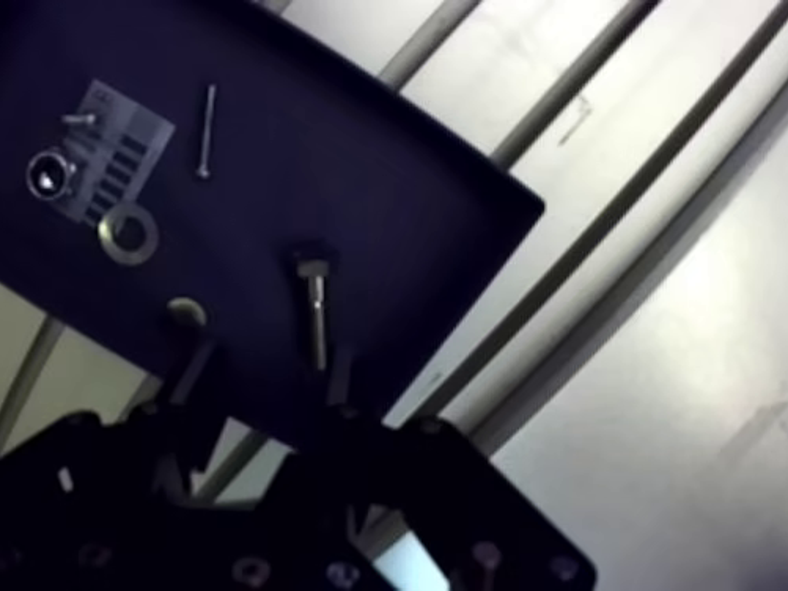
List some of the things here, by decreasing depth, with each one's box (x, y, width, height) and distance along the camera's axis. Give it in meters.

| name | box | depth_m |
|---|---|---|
| silver metal bolt | [297, 259, 33, 114] | 0.204 |
| metal washer | [98, 201, 61, 65] | 0.201 |
| thin metal screw | [61, 113, 37, 14] | 0.182 |

